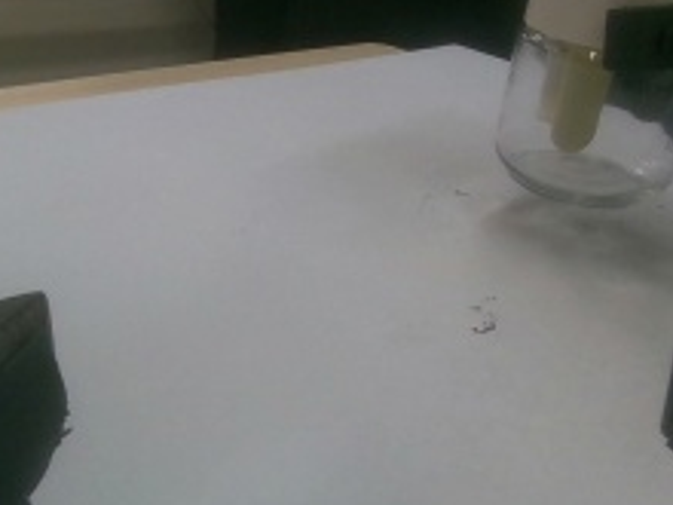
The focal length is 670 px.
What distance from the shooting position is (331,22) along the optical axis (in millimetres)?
1273

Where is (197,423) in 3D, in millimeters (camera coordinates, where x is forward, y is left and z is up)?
(201, 43, -53)

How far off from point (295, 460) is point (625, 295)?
0.187m

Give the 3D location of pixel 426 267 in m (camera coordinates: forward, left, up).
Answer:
(0.303, -0.040, -0.007)

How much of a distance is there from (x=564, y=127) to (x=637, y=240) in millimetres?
101

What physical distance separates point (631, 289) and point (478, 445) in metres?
0.144

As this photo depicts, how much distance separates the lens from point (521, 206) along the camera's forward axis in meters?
0.376

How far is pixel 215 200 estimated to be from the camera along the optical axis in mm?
333

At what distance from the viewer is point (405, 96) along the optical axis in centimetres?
53.6

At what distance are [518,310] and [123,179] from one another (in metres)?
0.204

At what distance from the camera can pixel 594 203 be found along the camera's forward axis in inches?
12.22

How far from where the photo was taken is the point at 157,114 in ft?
1.396

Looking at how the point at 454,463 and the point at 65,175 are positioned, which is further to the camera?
the point at 65,175

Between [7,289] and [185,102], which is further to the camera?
[185,102]

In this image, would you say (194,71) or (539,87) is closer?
(539,87)

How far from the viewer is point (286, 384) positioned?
8.76 inches

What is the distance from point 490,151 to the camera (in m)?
0.448

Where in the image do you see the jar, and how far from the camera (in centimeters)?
[598, 71], 28.1 centimeters
